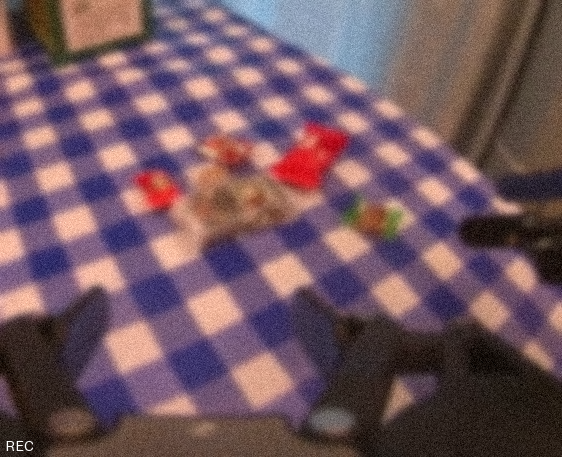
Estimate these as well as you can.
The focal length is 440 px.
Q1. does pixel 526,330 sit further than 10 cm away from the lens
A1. Yes

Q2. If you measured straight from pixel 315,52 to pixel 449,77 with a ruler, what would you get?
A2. 45.8 cm

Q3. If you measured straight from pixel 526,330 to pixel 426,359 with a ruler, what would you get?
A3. 26.4 cm

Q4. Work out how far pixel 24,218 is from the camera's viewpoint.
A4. 28.9 cm

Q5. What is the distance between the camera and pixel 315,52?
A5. 94.9 cm

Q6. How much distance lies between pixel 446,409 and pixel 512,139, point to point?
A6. 130.9 cm

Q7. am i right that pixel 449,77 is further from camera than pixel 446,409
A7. Yes

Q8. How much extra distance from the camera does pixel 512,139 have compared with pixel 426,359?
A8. 107.1 cm

